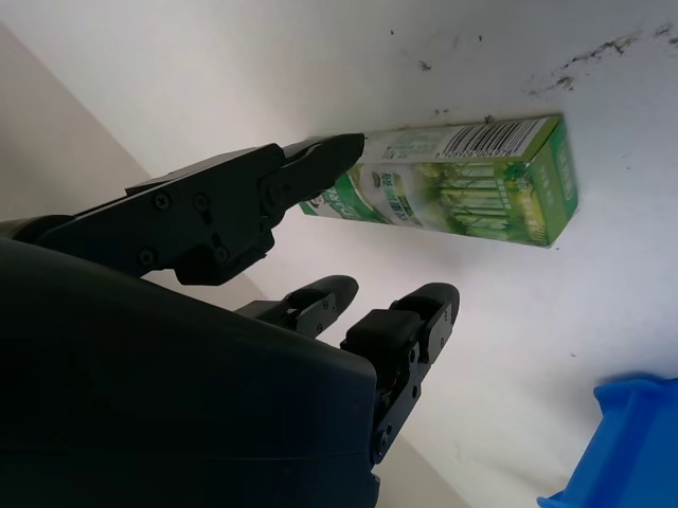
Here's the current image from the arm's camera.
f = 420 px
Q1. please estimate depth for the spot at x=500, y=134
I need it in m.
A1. About 0.134m from the camera.

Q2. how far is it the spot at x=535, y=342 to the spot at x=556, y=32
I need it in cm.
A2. Somewhere around 16.8cm.

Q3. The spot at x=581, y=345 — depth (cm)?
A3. Roughly 20.5cm from the viewpoint.

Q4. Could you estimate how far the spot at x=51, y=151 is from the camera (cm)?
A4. It's 50.7cm away.

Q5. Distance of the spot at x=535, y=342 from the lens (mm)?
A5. Somewhere near 231mm.

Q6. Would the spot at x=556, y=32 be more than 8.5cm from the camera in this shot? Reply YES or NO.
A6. YES

